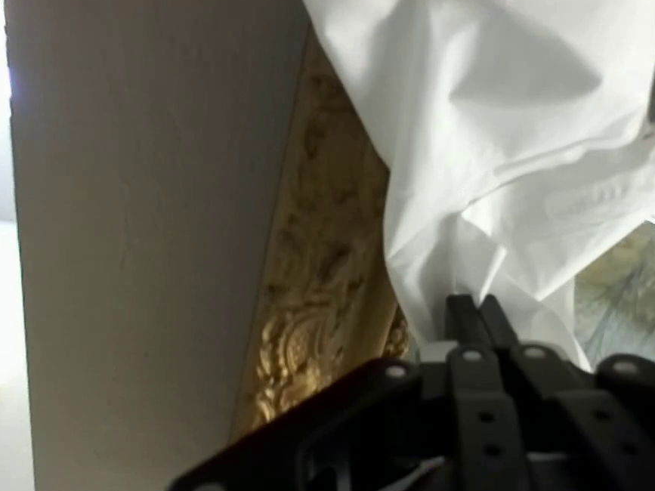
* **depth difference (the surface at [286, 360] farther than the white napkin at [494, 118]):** 8 cm
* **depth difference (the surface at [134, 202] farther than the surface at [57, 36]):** 3 cm
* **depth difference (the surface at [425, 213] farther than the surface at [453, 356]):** 4 cm
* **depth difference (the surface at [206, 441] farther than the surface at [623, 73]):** 12 cm
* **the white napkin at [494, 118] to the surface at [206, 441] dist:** 21 cm
